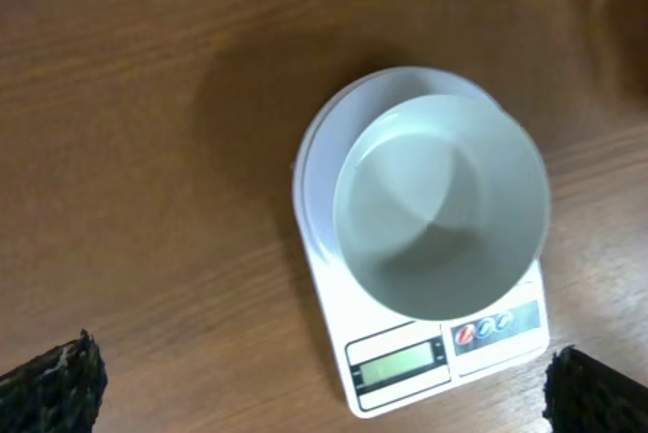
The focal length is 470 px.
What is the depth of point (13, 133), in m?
0.286
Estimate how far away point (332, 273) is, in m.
0.301
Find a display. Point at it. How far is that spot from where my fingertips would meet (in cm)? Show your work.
Where the fingertips would meet: pixel (329, 371), depth ≈ 9.5 cm
Display: pixel (412, 357), depth ≈ 32.3 cm
Ahead = object depth - fingertip depth = 32.3 - 9.5 = 22.8 cm
Right of the fingertips ≈ 5.4 cm
Down from the fingertips ≈ 7.2 cm
Distance = sqrt(ahead^2 + right^2 + down^2) = sqrt(22.8^2 + 5.4^2 + 7.2^2) = 24.5 cm
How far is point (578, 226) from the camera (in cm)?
35.9
